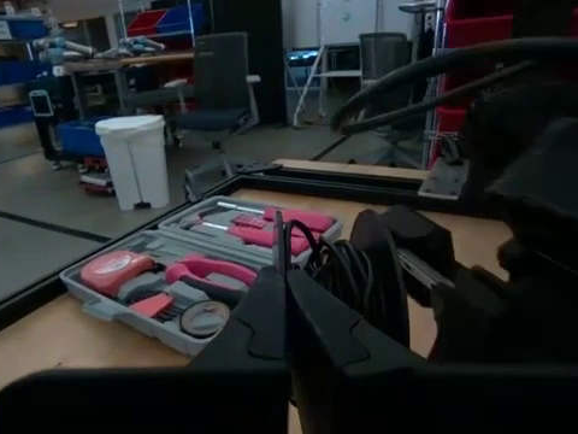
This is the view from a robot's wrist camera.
Looking through the camera, the surface at (282, 129) is about 172.0 inches away.
Checking the surface at (270, 30) against the surface at (48, 314), the farther from the camera turns out to be the surface at (270, 30).
The distance separating the surface at (456, 226) and the surface at (48, 314) is roughly 18.0 inches.
The depth of the surface at (456, 226) is 19.2 inches.
